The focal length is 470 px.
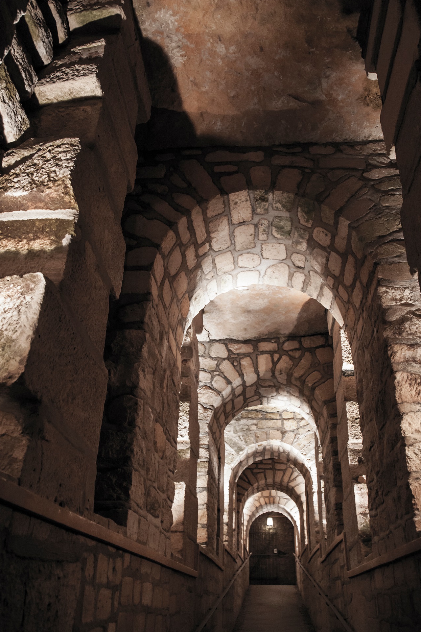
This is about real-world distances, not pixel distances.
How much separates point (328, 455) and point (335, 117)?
3823 millimetres

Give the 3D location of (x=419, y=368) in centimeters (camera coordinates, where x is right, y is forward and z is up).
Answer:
(118, 262, -30)

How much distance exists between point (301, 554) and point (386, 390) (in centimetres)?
1067

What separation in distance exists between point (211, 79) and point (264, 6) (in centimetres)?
54

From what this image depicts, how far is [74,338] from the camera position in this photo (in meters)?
1.65

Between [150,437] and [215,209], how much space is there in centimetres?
168

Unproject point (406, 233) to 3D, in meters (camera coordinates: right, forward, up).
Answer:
(0.77, 1.82, 0.32)

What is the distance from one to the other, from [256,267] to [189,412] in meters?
1.47

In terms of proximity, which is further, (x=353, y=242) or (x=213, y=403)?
(x=213, y=403)

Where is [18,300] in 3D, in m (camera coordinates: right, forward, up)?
(-0.59, 1.45, 0.05)

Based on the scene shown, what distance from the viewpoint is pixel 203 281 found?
4.04 metres

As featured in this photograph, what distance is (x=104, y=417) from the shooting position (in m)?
2.56

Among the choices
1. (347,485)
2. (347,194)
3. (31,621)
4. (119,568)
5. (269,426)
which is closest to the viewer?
(31,621)

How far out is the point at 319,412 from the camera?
6052mm

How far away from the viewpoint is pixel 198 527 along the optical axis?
5626 mm

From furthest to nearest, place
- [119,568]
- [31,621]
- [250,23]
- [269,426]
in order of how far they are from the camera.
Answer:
[269,426]
[250,23]
[119,568]
[31,621]

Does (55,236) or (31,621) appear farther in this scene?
(55,236)

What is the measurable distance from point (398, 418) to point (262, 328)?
11.7ft

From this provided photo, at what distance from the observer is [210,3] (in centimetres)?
265

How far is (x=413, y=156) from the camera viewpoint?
1764 mm

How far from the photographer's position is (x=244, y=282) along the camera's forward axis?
4.31 m

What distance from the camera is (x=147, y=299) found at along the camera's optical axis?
9.54 ft

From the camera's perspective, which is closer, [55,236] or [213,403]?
[55,236]
